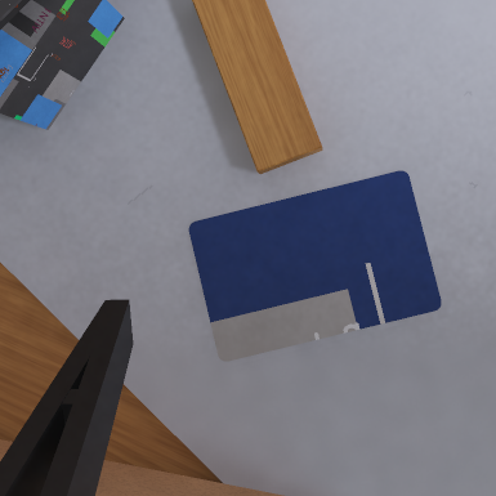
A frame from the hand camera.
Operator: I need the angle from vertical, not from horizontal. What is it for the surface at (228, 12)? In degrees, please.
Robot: 90 degrees
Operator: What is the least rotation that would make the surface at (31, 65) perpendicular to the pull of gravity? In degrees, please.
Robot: 89 degrees
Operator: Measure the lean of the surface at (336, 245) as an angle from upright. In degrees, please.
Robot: 90 degrees
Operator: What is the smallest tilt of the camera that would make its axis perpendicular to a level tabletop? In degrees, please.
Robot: 6 degrees
